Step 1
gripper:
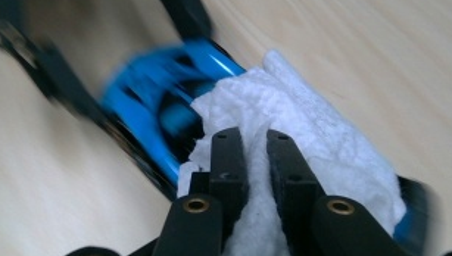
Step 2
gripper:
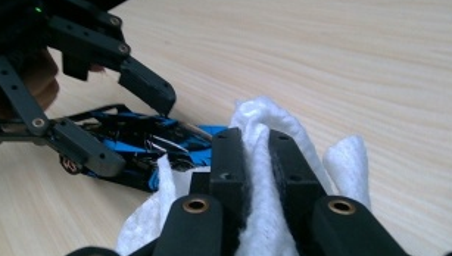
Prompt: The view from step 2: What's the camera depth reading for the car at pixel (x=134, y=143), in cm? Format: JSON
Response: {"estimate_cm": 20.1}

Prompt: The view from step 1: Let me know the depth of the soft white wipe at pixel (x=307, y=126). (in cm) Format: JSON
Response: {"estimate_cm": 10.9}

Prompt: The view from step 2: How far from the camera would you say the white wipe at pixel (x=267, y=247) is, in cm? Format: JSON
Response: {"estimate_cm": 7.1}

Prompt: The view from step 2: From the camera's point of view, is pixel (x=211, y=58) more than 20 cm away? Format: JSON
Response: {"estimate": true}

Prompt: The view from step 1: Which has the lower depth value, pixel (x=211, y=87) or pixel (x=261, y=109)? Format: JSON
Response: {"estimate": "pixel (x=261, y=109)"}

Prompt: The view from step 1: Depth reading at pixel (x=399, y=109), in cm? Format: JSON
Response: {"estimate_cm": 18.0}

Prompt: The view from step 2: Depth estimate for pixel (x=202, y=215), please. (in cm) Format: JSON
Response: {"estimate_cm": 6.6}

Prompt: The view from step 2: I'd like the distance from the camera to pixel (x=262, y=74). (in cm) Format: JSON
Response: {"estimate_cm": 28.9}

